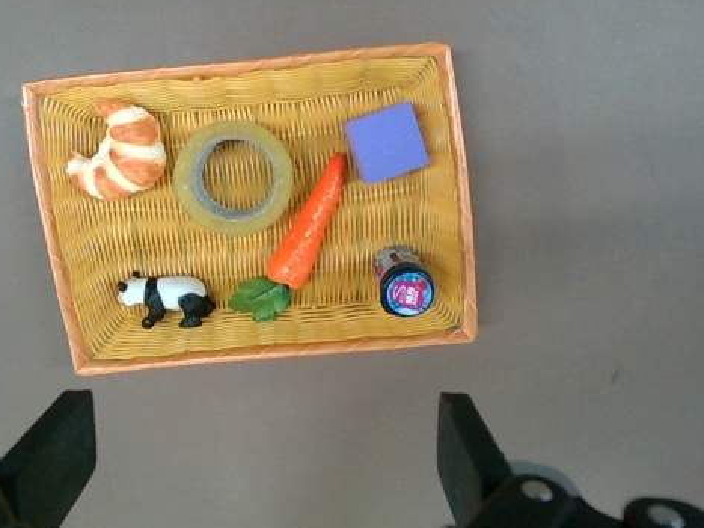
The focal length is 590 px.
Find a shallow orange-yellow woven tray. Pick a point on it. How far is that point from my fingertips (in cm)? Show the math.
Where the fingertips would meet: at (266, 428), depth ≈ 16.4 cm
Shallow orange-yellow woven tray: at (56, 214), depth ≈ 55.9 cm
Forward = object depth - fingertip depth = 55.9 - 16.4 = 39.5 cm
Right of the fingertips ≈ -22.6 cm
Down from the fingertips ≈ -5.5 cm
Straight-line distance = √(forward² + right² + down²) = √(39.5² + (-22.6)² + (-5.5)²) = 45.8 cm
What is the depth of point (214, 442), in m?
0.646
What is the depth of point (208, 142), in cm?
54.8
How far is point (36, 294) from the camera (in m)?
0.624
